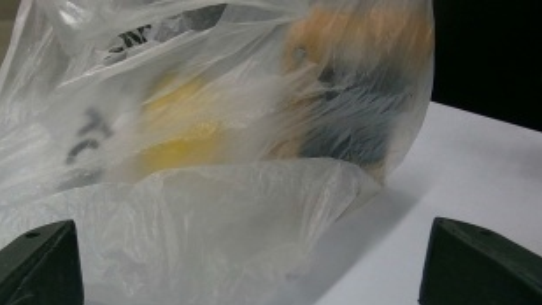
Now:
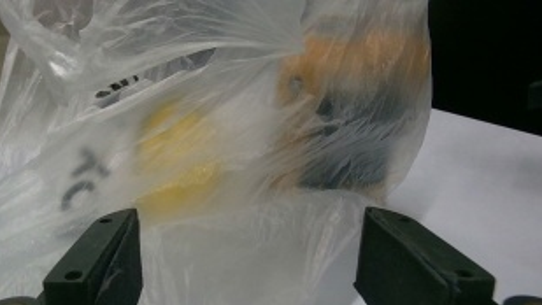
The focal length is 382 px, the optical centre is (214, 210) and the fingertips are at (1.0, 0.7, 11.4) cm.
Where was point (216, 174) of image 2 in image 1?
[219, 130]
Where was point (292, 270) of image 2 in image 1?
[289, 227]
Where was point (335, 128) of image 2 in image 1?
[336, 94]
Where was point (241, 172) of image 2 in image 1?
[243, 131]
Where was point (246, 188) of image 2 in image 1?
[248, 150]
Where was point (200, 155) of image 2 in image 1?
[204, 114]
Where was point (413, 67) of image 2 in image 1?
[415, 43]
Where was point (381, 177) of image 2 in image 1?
[380, 156]
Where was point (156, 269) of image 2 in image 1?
[157, 210]
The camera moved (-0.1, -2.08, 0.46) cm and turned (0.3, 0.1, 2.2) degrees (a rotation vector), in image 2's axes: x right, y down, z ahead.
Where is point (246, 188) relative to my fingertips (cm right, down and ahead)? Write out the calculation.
Match in image 1: (248, 150)
Lens distortion: small
Corrected for the turn = (248, 150) rotated by (-0.3, -0.1, -2.2) degrees = (245, 151)
Disparity in y = 151 - 188 = -37 px
Pixels from centre = 151 - 210 = -59 px
Depth = (focal length * move down - pixels from centre * move ahead) / disparity = (382 * (-2.08) - (-59) * 0.46) / (-37) = (-794.56 - (-27.14)) / (-37) = -767.42 / (-37) = 20.7 cm
Right of the camera = (x - centre x) * depth / focal length = (246 - 214) * 20.7 / 382 = 1.7 cm
Down from the camera = (y - centre y) * depth / focal length = (188 - 210) * 20.7 / 382 = -1.2 cm
Offset = (right, down, depth) - fingertips = (1.7, -1.2, 20.7) - (1.0, 0.7, 11.4) = (0.7, -1.9, 9.3) cm
If I closed now, would that point be between the fingertips? no
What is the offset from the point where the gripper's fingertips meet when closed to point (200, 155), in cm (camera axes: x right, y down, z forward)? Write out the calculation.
Match in image 1: (204, 114)
Lens distortion: small
Corrected for the turn = (204, 114) rotated by (-0.3, -0.1, -2.2) degrees = (200, 117)
Disparity in y = 117 - 155 = -38 px
Pixels from centre = 117 - 210 = -93 px
Depth = (focal length * move down - pixels from centre * move ahead) / disparity = (382 * (-2.08) - (-93) * 0.46) / (-38) = (-794.56 - (-42.78)) / (-38) = -751.78 / (-38) = 19.8 cm
Right of the camera = (x - centre x) * depth / focal length = (200 - 214) * 19.8 / 382 = -0.7 cm
Down from the camera = (y - centre y) * depth / focal length = (155 - 210) * 19.8 / 382 = -2.9 cm
Offset = (right, down, depth) - fingertips = (-0.7, -2.9, 19.8) - (1.0, 0.7, 11.4) = (-1.7, -3.6, 8.4) cm
If I closed now, would that point be between the fingertips? no
